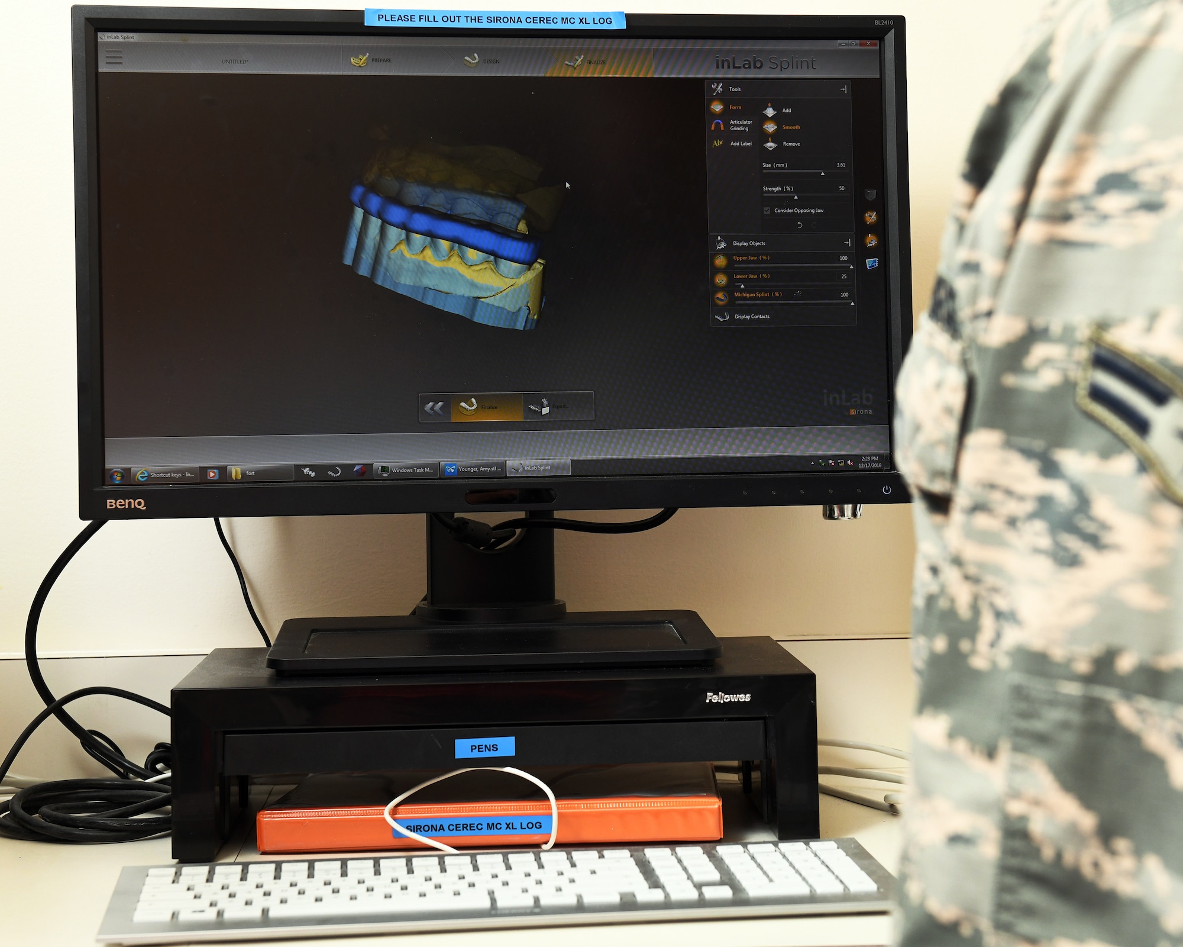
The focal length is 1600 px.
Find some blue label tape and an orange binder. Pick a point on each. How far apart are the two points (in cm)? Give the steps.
Blue label tape: pixel (493, 19), depth: about 109.3 cm
Orange binder: pixel (497, 809), depth: about 99.5 cm
Gap across the image: about 52.1 cm
Depth gap = 109.3 - 99.5 = 9.8 cm
Distance = sqrt(gap across the image^2 + depth gap^2) = sqrt(52.1^2 + 9.8^2) = 53.0 cm
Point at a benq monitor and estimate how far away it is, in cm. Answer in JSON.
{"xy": [487, 261], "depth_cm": 109.8}
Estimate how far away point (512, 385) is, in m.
1.10
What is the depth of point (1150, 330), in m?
0.64
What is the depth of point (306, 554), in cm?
122.9
